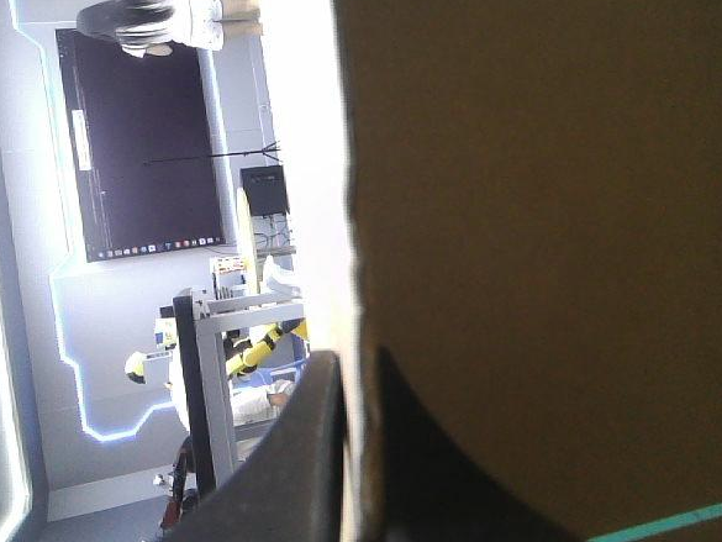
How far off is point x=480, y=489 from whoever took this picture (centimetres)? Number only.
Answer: 7.3
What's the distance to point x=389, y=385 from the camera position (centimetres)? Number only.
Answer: 10.0
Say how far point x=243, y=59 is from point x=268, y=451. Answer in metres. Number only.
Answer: 5.414
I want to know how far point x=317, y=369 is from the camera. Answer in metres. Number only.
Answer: 0.107
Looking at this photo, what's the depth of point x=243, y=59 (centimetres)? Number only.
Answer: 508.6
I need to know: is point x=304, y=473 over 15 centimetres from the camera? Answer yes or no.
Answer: No.
